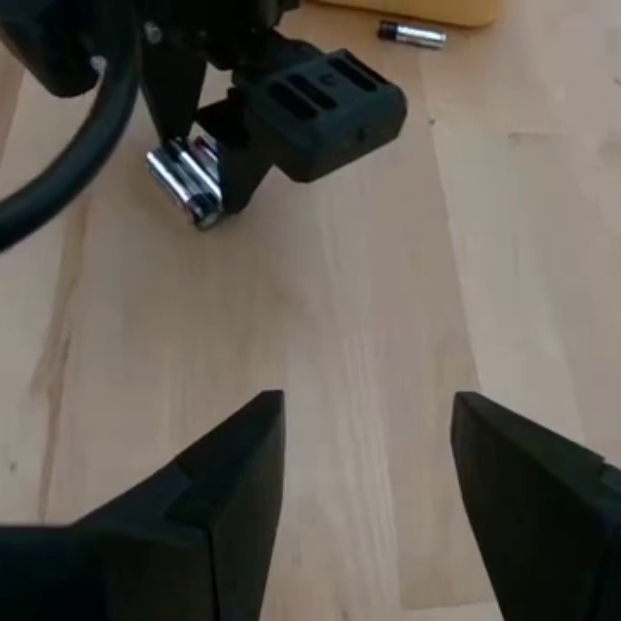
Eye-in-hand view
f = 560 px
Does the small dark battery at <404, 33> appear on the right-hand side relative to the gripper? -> yes
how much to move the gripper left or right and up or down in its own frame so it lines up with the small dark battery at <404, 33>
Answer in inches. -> 1.7 inches right and 3.9 inches up
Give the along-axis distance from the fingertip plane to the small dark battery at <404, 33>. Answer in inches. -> 11.9 inches
